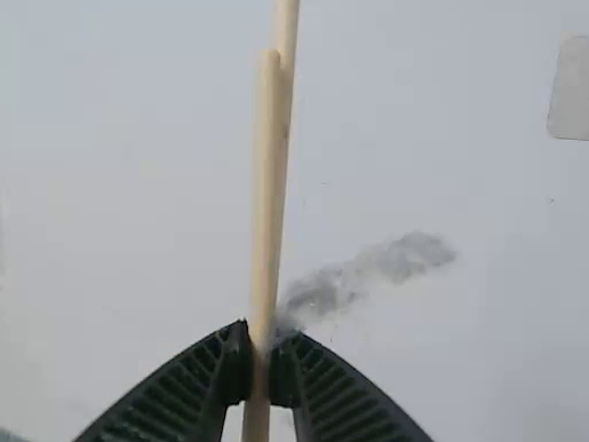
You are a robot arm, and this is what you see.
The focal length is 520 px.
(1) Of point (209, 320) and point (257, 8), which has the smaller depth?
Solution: point (257, 8)
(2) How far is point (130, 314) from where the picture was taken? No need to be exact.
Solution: About 453 millimetres.
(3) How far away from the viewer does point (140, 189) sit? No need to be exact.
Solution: 409 millimetres, roughly.
